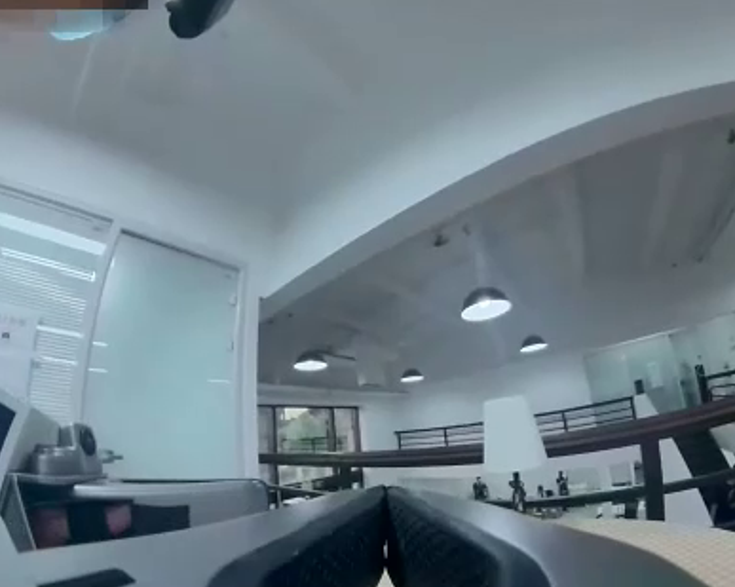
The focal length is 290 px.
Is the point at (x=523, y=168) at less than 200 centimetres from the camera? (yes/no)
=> yes
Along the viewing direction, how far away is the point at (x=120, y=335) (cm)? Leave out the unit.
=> 132.9
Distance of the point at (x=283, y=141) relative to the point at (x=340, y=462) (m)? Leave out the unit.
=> 2.512
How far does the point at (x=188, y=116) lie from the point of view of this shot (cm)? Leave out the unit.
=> 203.2
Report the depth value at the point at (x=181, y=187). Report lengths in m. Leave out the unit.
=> 1.952
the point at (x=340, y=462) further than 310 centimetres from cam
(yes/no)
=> no
